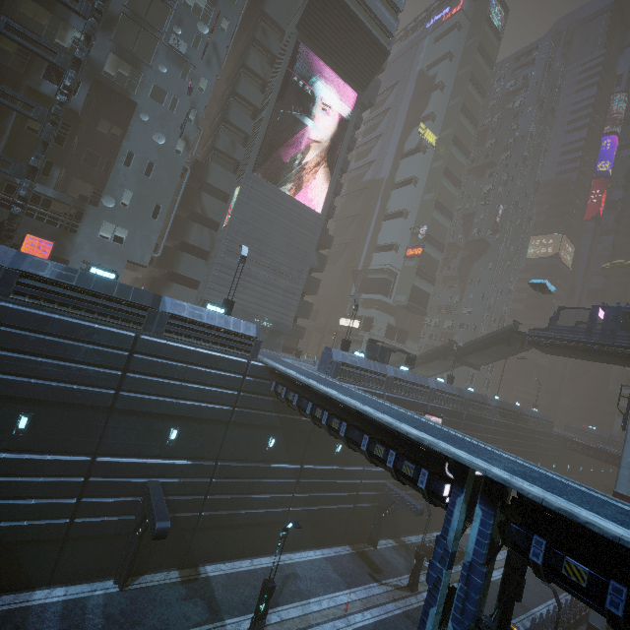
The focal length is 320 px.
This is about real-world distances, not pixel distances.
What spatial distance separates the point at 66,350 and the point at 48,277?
328 centimetres

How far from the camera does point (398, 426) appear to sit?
1040cm

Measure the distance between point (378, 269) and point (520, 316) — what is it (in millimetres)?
47869

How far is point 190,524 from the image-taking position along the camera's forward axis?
1738 cm

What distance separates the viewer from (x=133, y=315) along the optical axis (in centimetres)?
1560

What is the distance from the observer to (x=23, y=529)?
13469mm

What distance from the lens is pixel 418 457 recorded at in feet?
33.0

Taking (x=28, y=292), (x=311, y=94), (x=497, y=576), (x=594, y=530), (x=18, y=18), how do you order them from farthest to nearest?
(x=311, y=94), (x=497, y=576), (x=18, y=18), (x=28, y=292), (x=594, y=530)

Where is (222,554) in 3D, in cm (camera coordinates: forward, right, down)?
(1881, -550, 1432)

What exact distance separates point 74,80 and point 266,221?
53.0 ft

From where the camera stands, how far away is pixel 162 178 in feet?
86.6

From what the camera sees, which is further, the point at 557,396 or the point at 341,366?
the point at 557,396

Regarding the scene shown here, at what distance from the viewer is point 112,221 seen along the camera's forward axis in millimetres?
24734

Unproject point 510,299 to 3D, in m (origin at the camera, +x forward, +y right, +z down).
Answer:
(62.97, 39.06, -3.05)

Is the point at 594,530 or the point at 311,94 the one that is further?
the point at 311,94

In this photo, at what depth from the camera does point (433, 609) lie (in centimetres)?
856

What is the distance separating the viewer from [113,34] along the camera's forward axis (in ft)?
78.3

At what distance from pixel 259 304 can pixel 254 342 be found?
11.9 m

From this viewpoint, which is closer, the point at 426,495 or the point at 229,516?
the point at 426,495

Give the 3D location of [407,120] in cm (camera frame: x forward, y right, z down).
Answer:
(5900, 1724, -3641)

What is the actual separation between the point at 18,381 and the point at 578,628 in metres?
38.2

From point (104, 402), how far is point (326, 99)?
54928 millimetres

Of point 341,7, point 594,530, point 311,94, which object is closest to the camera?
point 594,530
